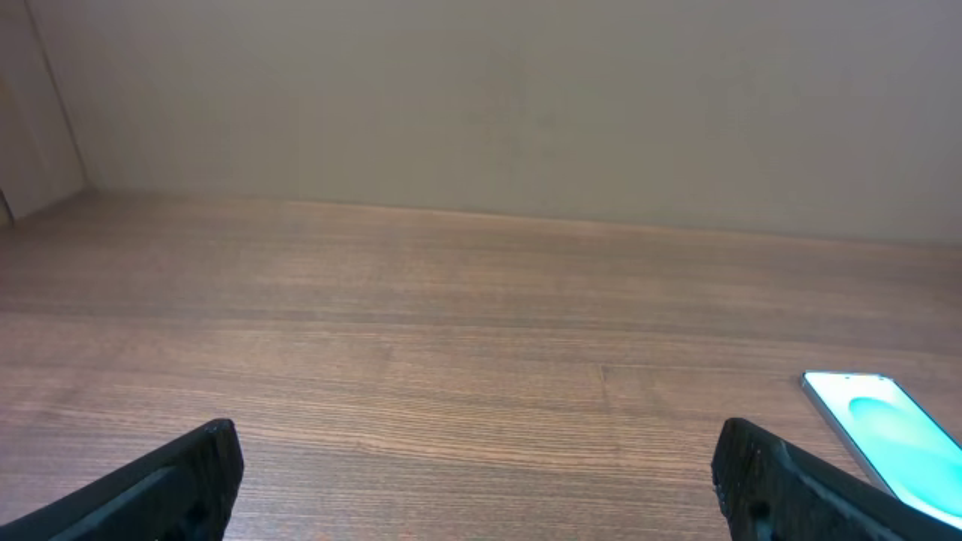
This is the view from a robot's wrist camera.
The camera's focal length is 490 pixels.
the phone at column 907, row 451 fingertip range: 37 centimetres
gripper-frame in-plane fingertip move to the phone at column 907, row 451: right: 28 centimetres; down: 18 centimetres
